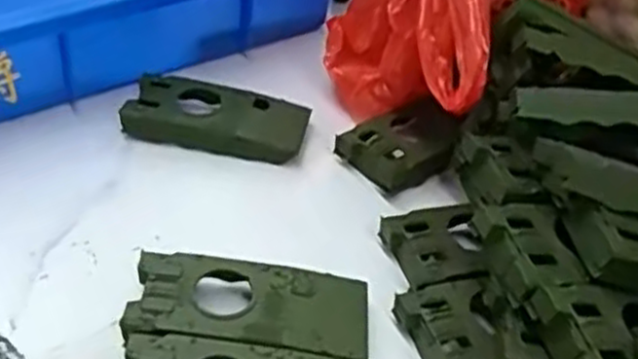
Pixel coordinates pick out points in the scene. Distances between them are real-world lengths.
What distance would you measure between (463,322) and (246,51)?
266 mm

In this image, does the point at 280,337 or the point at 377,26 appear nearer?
the point at 280,337

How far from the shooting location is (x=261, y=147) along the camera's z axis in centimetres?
43.7

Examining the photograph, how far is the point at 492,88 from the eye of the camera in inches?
15.74

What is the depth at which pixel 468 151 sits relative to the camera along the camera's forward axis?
375mm

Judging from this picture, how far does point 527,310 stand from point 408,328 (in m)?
0.058

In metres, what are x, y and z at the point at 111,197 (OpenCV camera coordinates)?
(-0.112, 0.010, 0.413)

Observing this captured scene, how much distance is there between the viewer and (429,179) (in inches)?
17.26

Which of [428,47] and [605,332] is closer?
[605,332]

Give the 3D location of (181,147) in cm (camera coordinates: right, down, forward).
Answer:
(-7.9, -1.8, 44.3)

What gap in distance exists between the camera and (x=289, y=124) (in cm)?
45.1

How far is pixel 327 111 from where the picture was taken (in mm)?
475

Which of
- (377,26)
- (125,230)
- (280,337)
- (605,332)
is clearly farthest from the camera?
(377,26)

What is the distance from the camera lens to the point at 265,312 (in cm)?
33.9

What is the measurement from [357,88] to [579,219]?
0.172 metres

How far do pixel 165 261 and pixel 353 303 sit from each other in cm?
8.7

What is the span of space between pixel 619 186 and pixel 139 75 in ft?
0.965

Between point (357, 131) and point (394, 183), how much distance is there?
38mm

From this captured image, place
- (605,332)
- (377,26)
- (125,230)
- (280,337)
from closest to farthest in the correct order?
(605,332), (280,337), (125,230), (377,26)

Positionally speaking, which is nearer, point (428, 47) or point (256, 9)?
point (428, 47)

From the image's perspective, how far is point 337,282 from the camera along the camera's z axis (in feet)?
1.183

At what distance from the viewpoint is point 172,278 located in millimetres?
346

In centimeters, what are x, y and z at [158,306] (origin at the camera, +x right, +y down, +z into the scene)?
(-6.9, 5.5, 33.2)
